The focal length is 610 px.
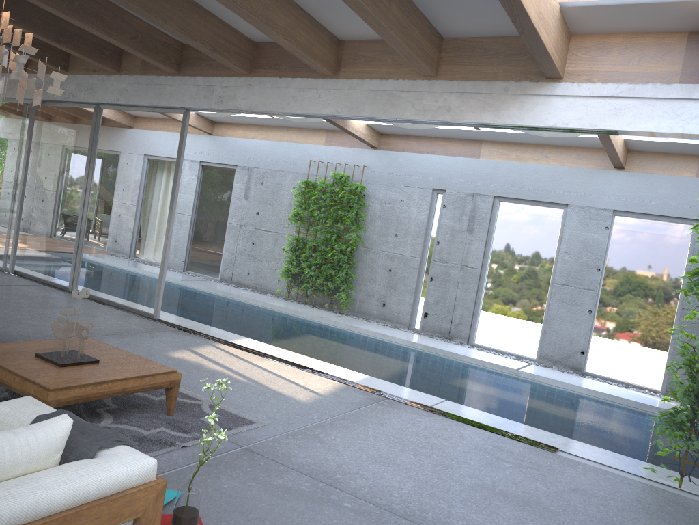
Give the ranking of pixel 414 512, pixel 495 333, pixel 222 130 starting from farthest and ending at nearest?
1. pixel 222 130
2. pixel 495 333
3. pixel 414 512

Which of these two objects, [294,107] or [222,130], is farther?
[222,130]

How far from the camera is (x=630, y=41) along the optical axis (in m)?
4.89

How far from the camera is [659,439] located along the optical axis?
460 cm

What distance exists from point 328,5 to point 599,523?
15.5ft

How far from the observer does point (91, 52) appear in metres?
7.81

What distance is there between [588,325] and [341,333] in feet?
12.2

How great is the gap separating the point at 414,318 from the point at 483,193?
2439mm

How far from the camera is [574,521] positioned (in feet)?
12.5

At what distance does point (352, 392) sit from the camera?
596 cm

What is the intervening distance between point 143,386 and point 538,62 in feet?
12.9

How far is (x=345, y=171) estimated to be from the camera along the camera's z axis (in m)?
11.3

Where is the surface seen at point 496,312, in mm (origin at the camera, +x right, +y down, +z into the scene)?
(2385, 802, 9816)

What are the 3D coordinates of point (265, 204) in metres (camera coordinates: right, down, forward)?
(-1.70, -1.19, 12.30)

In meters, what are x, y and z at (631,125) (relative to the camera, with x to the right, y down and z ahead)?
(2.28, -1.10, 4.88)

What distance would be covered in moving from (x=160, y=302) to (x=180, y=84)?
2783mm

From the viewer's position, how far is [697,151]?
826 centimetres

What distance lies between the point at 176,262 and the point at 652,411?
32.5 feet

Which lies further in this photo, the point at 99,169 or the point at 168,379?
the point at 99,169

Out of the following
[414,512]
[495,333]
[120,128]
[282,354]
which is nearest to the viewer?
[414,512]

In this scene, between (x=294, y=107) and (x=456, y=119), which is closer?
(x=456, y=119)

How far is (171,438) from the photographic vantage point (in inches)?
159

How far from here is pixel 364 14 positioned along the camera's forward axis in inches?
185
